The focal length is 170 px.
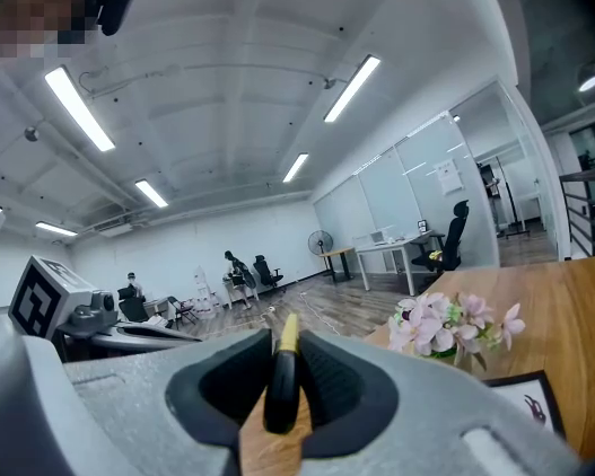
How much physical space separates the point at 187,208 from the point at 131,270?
8.255 feet

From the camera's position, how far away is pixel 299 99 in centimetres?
286.1

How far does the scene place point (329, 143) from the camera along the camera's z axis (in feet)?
13.704

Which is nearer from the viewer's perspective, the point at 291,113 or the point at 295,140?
the point at 291,113

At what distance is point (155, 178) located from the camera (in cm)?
334.6

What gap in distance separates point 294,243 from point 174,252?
3.643m

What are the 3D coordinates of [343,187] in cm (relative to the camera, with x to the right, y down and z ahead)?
(122.6, -132.4, 438.7)

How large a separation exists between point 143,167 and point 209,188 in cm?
192.4

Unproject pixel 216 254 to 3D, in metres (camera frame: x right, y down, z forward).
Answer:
(-2.344, 0.463, 4.576)

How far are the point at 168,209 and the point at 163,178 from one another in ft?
3.068

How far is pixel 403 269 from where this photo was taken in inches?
128.71

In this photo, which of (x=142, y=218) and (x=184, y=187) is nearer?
(x=142, y=218)

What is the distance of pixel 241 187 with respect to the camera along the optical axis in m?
4.487

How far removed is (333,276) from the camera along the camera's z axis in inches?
174.69

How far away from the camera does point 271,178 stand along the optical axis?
512.4cm

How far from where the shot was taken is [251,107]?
2708mm

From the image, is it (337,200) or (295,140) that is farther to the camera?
(337,200)

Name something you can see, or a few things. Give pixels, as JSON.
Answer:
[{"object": "knife", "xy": [282, 373]}]
